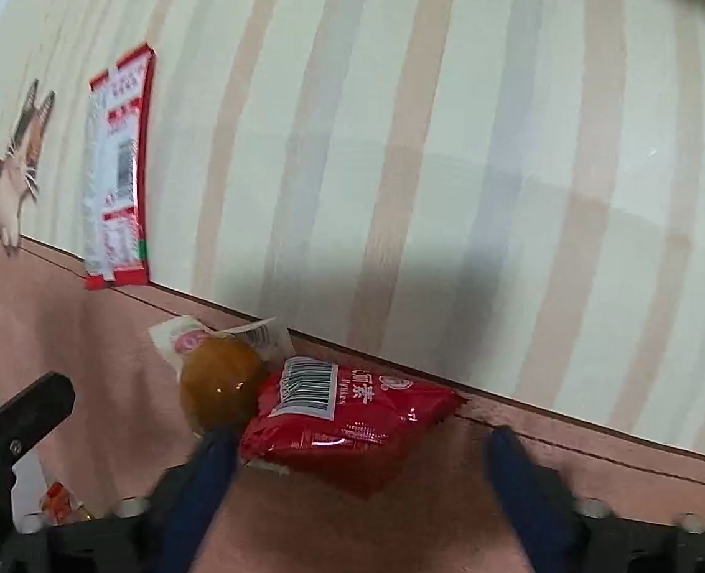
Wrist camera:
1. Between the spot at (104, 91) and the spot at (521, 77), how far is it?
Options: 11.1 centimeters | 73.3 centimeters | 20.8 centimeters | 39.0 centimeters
20.8 centimeters
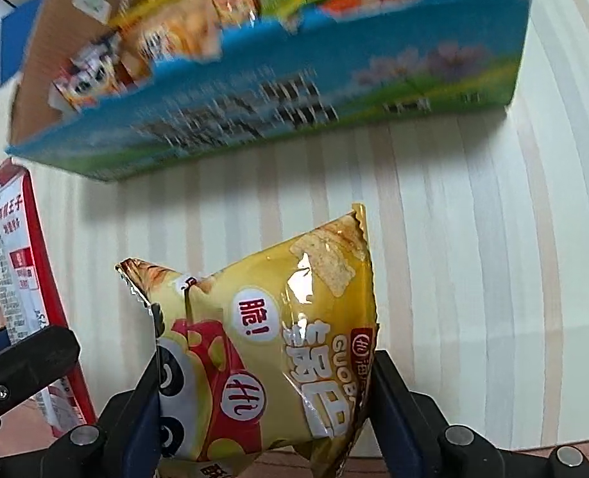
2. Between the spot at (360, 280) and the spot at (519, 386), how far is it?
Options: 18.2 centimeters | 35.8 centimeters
18.2 centimeters
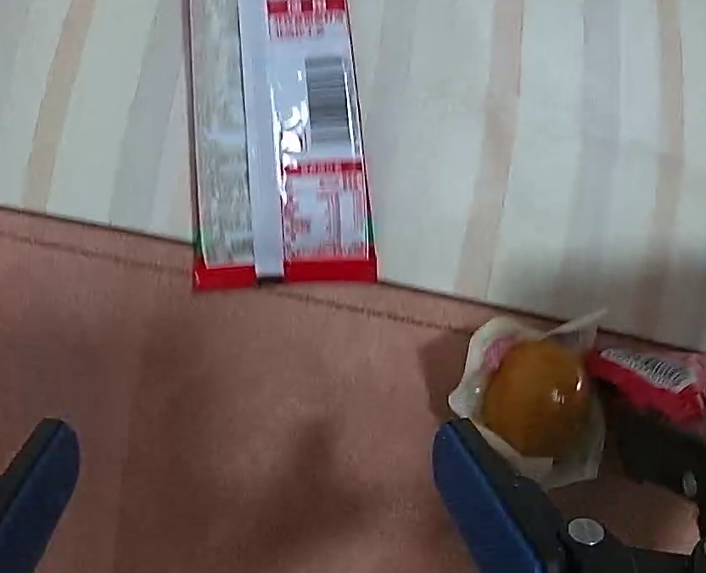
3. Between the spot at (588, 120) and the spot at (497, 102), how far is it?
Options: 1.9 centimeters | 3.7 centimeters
3.7 centimeters
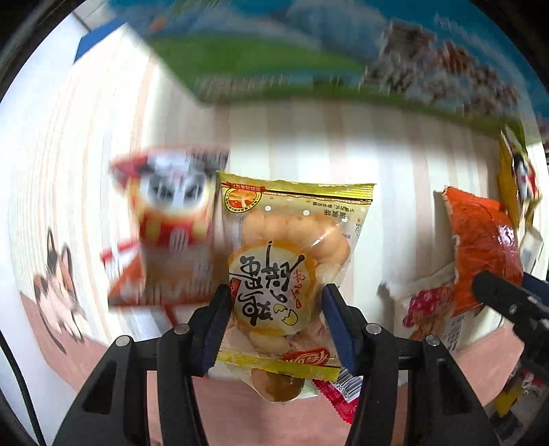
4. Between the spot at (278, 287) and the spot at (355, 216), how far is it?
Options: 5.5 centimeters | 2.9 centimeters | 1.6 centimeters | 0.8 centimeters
5.5 centimeters
